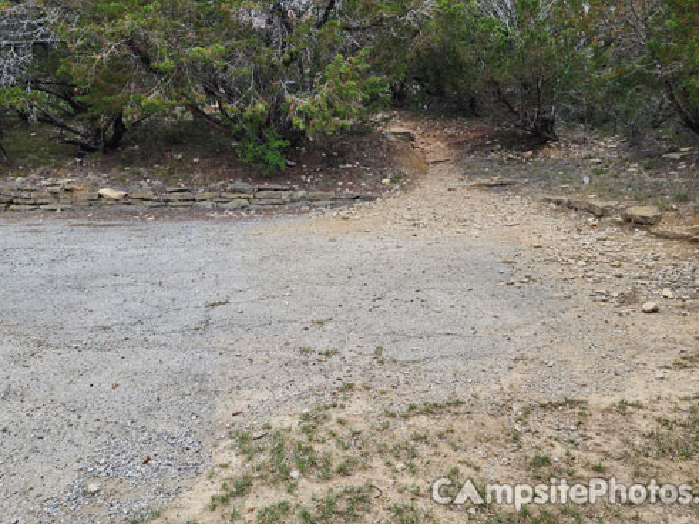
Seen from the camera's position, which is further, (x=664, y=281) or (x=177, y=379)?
(x=664, y=281)

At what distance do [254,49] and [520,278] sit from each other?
229 inches

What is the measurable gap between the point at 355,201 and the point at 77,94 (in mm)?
6146

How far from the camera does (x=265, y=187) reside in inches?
340

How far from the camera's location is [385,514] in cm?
229

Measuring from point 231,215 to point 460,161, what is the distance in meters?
4.87

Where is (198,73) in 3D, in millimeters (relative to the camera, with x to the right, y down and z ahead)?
(-2547, -3187, 8244)

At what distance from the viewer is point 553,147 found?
9797 mm

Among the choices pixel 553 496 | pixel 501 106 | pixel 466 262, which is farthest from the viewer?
pixel 501 106

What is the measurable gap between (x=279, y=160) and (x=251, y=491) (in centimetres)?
704

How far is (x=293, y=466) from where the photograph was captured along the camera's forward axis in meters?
2.57

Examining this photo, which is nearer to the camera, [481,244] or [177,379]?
[177,379]

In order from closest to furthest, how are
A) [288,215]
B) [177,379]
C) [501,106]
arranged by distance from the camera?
1. [177,379]
2. [288,215]
3. [501,106]

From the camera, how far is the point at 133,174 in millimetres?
9408

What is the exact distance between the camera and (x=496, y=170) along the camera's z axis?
930 cm

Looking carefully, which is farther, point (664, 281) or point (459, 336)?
point (664, 281)

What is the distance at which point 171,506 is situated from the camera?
2.34 m

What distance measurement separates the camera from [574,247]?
564 cm

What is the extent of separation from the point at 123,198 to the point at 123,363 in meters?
5.78

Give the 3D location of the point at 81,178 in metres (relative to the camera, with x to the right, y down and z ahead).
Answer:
(-5.04, -1.58, 9.26)

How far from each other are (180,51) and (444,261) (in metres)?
5.37

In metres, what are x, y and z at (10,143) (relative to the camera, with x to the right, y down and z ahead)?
(-7.63, -2.68, 10.99)

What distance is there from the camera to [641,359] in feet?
11.3
